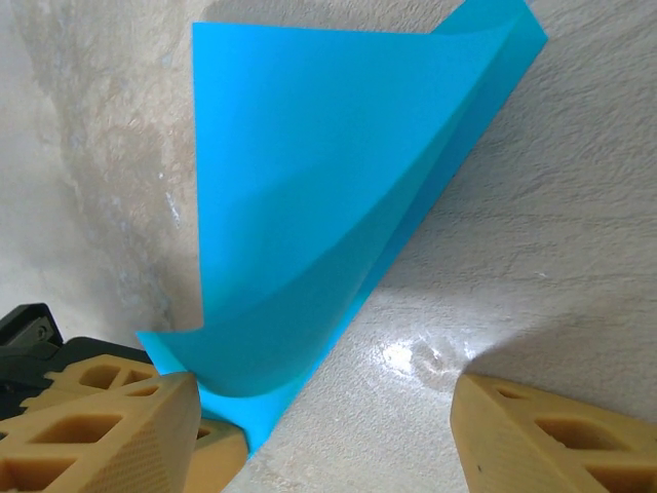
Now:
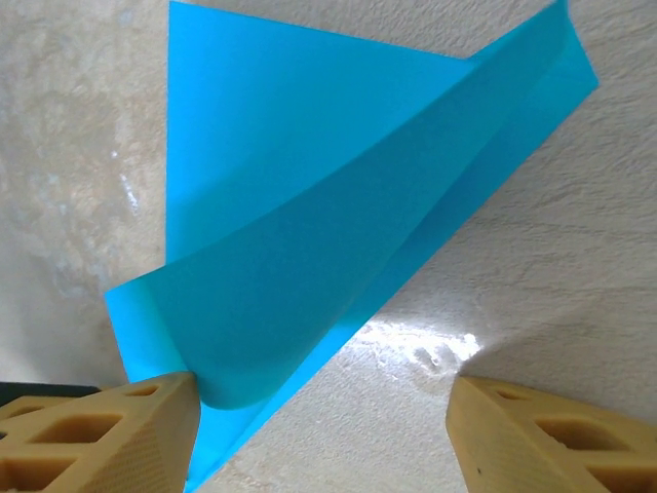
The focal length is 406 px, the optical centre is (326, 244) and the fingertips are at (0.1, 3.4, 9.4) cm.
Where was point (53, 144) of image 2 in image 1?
[116, 170]
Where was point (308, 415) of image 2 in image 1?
[328, 413]
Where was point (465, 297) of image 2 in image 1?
[459, 291]
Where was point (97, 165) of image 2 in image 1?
[148, 186]
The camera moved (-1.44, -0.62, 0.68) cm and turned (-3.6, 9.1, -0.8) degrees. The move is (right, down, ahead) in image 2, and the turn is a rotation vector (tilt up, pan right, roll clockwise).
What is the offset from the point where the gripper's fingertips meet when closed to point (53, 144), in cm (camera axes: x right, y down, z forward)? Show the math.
Match in image 1: (116, 170)
Lens distortion: small
With the camera's turn undone = (116, 170) rotated by (3.6, -9.1, 0.8) degrees = (23, 130)
Parallax in x = 23 - 53 = -30 px
Pixels from centre = 23 - 326 = -303 px
Depth = (focal length * move right - pixels from centre * move ahead) / parallax = (406 * (-1.44) - (-303) * 0.68) / (-30) = (-584.64 - (-206.04)) / (-30) = -378.6 / (-30) = 12.6 cm
Right of the camera = (x - centre x) * depth / focal length = (53 - 326) * 12.6 / 406 = -8.5 cm
Down from the camera = (y - centre y) * depth / focal length = (144 - 244) * 12.6 / 406 = -3.1 cm
Offset = (right, down, depth) - fingertips = (-8.5, -3.1, 12.6) - (0.1, 3.4, 9.4) = (-8.6, -6.5, 3.2) cm
If I closed now, would that point be between the fingertips? no
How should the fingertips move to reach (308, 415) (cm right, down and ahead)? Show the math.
Match in image 1: (328, 413)
Lens distortion: small
With the camera's turn undone = (328, 413) rotated by (3.6, -9.1, 0.8) degrees = (262, 385)
Parallax in x = 262 - 308 = -46 px
Pixels from centre = 262 - 326 = -64 px
Depth = (focal length * move right - pixels from centre * move ahead) / parallax = (406 * (-1.44) - (-64) * 0.68) / (-46) = (-584.64 - (-43.52)) / (-46) = -541.12 / (-46) = 11.8 cm
Right of the camera = (x - centre x) * depth / focal length = (308 - 326) * 11.8 / 406 = -0.5 cm
Down from the camera = (y - centre y) * depth / focal length = (415 - 244) * 11.8 / 406 = 5.0 cm
Offset = (right, down, depth) - fingertips = (-0.5, 5.0, 11.8) - (0.1, 3.4, 9.4) = (-0.6, 1.6, 2.4) cm
If I closed now, would that point be between the fingertips? no
